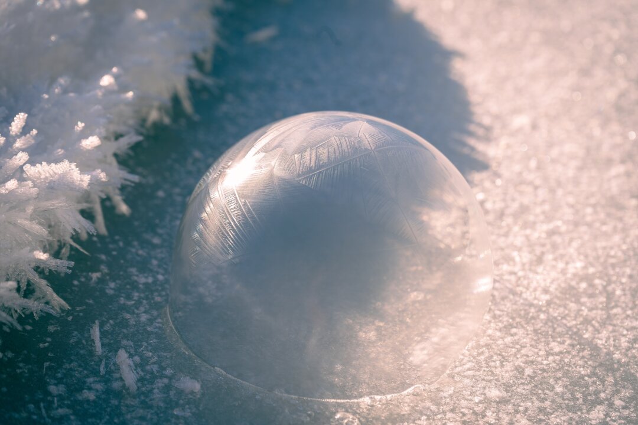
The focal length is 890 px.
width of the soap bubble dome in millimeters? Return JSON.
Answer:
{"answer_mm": 59}
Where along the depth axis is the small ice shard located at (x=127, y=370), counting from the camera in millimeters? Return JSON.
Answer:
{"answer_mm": 167}
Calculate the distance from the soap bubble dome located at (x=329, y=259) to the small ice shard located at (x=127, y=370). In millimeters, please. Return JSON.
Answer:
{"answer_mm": 44}
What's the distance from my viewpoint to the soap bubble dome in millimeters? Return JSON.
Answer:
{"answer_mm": 158}
